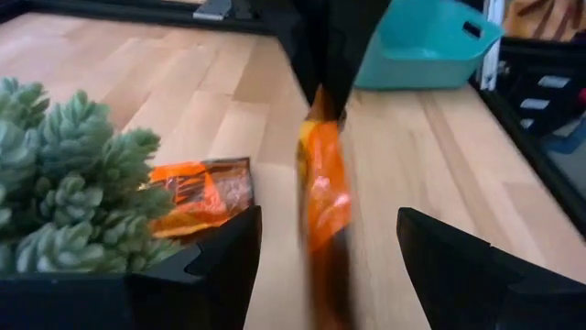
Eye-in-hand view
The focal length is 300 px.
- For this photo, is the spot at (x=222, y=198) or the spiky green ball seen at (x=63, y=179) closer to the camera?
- The spiky green ball seen at (x=63, y=179).
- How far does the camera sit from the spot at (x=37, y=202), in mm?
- 98 millimeters.
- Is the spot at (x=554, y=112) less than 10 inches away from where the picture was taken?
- No.
